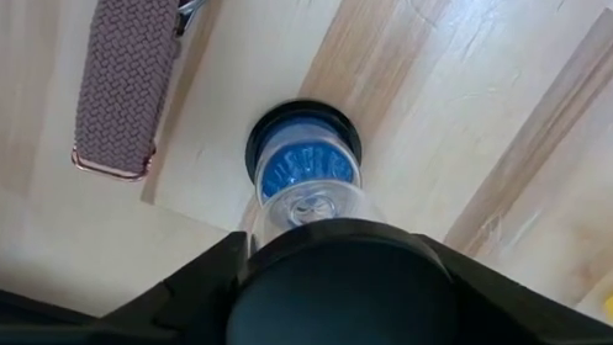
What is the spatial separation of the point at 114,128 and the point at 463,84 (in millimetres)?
129

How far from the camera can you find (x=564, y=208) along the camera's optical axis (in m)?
0.185

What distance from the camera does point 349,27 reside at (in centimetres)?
14.8

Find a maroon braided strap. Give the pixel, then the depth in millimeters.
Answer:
[130, 63], 125 millimeters

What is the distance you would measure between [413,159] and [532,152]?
0.165ft

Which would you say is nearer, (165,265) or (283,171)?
(283,171)

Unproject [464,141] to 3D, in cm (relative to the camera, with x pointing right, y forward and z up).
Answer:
(6.5, 16.9, 1.3)

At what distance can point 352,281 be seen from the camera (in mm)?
70

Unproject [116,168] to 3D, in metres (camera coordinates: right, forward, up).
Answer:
(-0.066, 0.137, 0.001)

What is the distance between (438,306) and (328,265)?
2.3 cm

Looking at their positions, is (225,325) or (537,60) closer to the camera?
(225,325)

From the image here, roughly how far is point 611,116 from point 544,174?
0.033 m

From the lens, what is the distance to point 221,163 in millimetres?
165

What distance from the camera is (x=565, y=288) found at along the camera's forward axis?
0.204 m

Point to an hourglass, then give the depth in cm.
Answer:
[308,192], 10.5 cm

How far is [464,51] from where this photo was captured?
0.154 metres

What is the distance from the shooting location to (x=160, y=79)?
129 millimetres

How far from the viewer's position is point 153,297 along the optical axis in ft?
0.224

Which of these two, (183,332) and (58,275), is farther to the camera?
(58,275)
